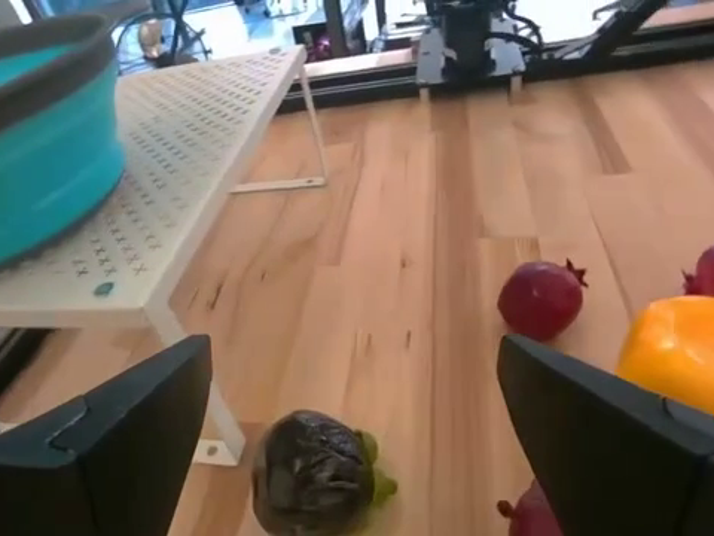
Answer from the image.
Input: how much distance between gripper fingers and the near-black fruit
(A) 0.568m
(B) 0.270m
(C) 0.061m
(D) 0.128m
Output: (D)
